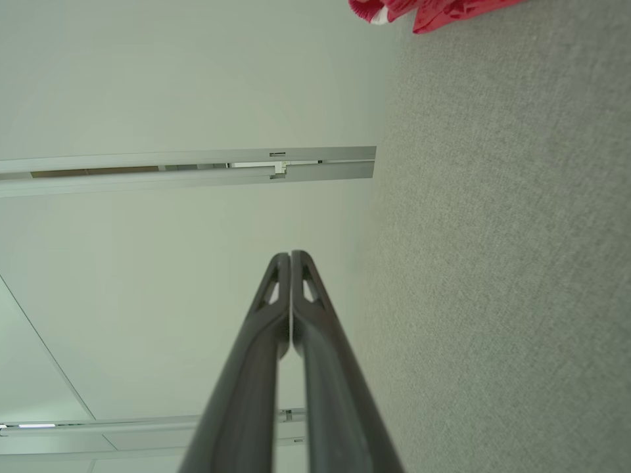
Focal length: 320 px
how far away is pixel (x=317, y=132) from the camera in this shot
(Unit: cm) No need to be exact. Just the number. 70
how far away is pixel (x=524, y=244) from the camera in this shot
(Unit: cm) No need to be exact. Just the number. 18
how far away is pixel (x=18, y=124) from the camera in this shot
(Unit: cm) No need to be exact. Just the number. 60
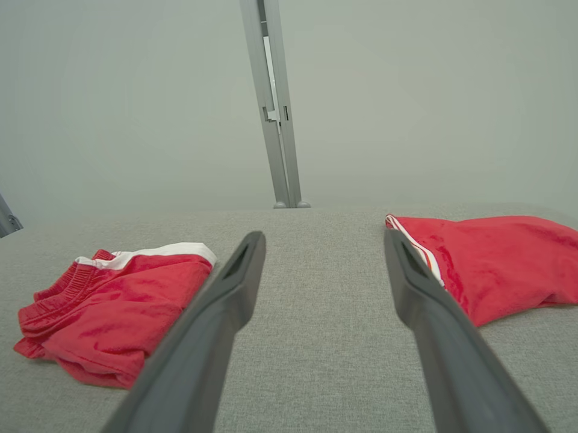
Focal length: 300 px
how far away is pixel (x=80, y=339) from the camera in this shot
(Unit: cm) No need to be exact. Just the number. 27
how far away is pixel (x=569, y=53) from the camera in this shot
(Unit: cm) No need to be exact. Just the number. 55
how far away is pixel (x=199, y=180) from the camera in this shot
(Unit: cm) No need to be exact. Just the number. 88
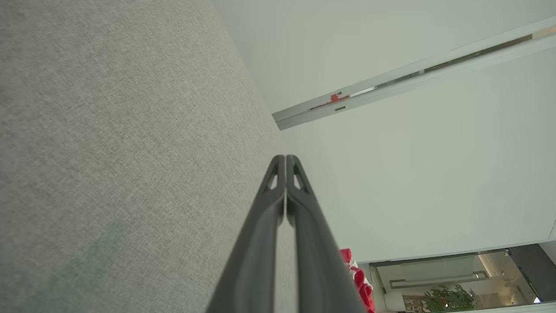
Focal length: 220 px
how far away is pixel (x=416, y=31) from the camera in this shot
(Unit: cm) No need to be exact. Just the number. 56
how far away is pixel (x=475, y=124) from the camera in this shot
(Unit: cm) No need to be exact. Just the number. 68
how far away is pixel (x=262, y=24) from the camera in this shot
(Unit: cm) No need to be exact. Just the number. 61
